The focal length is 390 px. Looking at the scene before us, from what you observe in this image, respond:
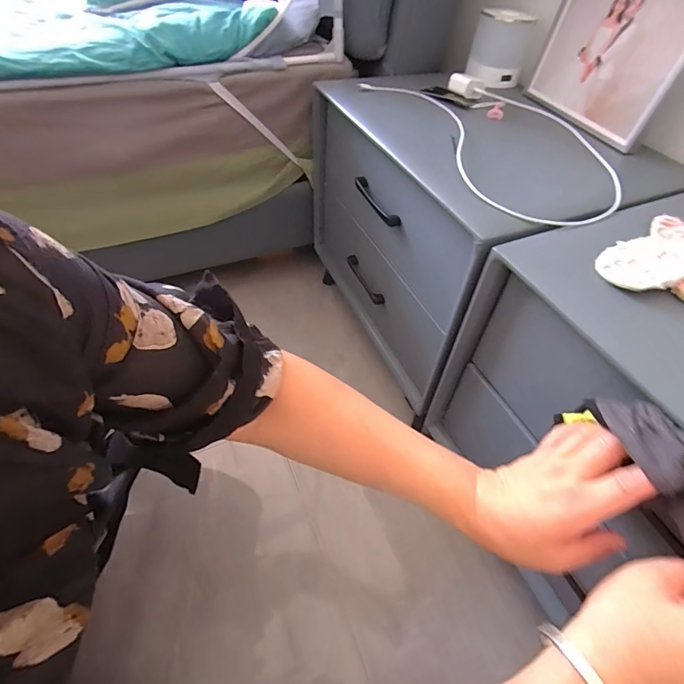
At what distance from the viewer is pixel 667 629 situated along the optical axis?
22.8 cm

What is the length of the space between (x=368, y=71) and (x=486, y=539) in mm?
786

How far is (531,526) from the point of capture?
11.54 inches

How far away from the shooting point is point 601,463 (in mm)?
287

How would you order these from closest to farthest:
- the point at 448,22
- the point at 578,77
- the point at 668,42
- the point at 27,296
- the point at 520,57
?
the point at 27,296
the point at 668,42
the point at 578,77
the point at 520,57
the point at 448,22

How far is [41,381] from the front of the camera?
0.202 meters

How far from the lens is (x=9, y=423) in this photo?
0.608 ft

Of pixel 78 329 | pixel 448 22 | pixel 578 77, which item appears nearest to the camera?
pixel 78 329

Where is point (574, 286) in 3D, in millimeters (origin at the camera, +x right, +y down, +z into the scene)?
(208, -50, 335)

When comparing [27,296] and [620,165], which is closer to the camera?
[27,296]

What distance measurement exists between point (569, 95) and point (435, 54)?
31.3cm

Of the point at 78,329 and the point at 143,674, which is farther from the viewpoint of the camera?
the point at 143,674

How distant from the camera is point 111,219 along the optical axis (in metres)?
0.732

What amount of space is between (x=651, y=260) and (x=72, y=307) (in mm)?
450

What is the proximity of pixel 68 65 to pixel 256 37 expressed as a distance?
0.960 ft

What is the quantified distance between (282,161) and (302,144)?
5.5cm

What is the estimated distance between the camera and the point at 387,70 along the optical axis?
0.706m

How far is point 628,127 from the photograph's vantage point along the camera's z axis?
1.644ft

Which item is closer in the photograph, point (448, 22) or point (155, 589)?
point (155, 589)

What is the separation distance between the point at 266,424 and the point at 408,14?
742 millimetres

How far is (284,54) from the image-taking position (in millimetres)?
695

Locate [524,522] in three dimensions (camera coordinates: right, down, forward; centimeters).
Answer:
(13.7, 13.2, 29.5)

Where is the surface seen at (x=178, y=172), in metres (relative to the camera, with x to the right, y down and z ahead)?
(-0.303, -0.320, 0.729)
